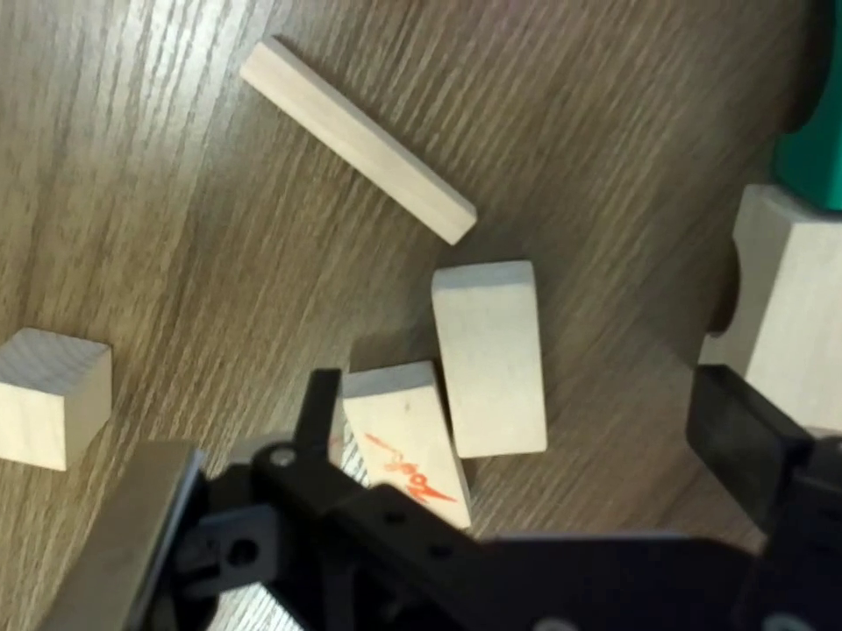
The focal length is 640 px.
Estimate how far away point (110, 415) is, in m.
0.222
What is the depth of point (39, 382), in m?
0.187
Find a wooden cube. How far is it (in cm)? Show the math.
Pixel: (42, 398)
Endpoints: (25, 463), (50, 332)
Apparent size = √((50 − 25)² + (463 − 332)²) = 133 px
Physical size ≈ 4.1 cm
Distance = focal length × physical size / apparent size = 640 × 4.1 / 133 = 19.7 cm
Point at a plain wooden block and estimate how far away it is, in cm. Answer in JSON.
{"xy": [489, 359], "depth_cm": 18.1}
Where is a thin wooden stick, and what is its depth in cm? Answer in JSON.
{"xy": [361, 141], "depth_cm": 16.0}
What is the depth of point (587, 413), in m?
0.206
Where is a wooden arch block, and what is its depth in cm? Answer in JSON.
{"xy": [831, 298], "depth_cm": 15.1}
